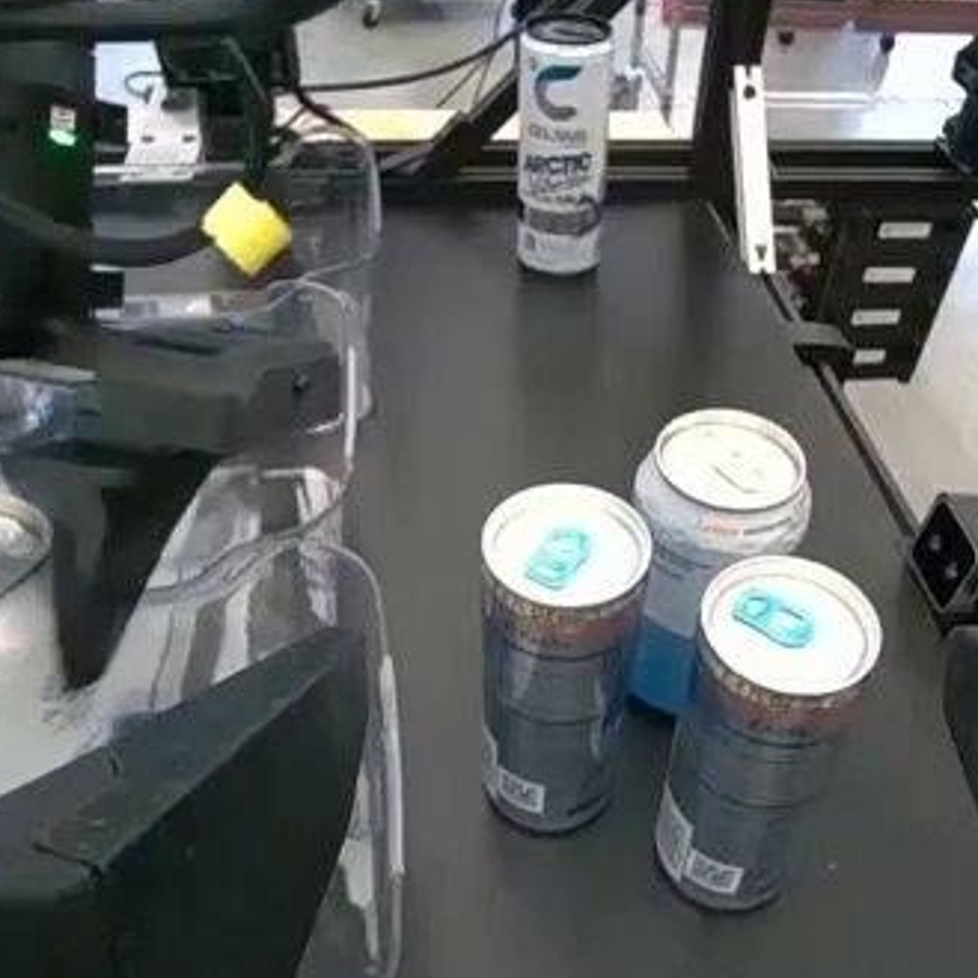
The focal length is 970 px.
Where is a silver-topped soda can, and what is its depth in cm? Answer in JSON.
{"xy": [792, 628], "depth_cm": 27.3}
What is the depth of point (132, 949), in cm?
6.1
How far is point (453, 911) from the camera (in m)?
0.342
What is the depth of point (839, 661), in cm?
26.6
